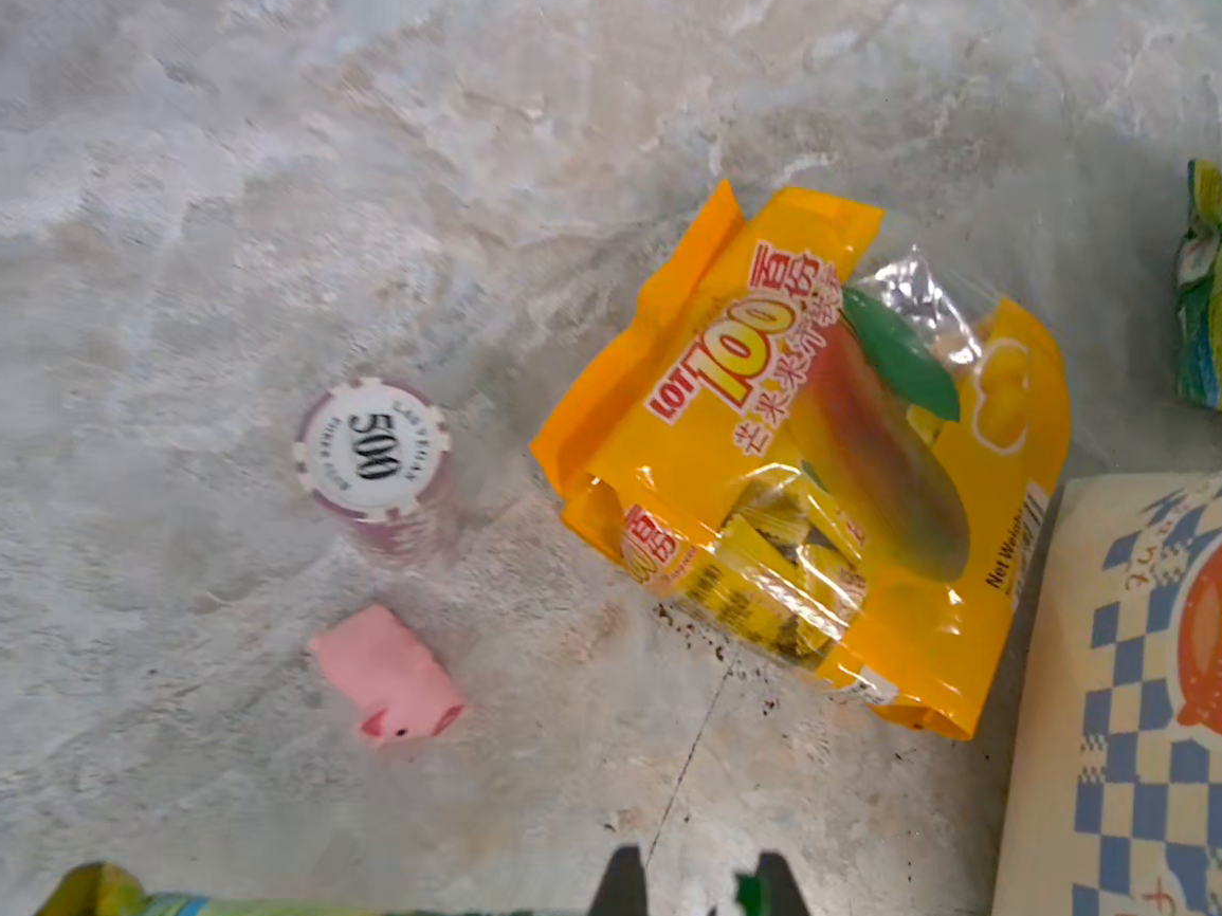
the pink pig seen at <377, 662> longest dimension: 0.042 m
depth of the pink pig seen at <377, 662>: 0.215 m
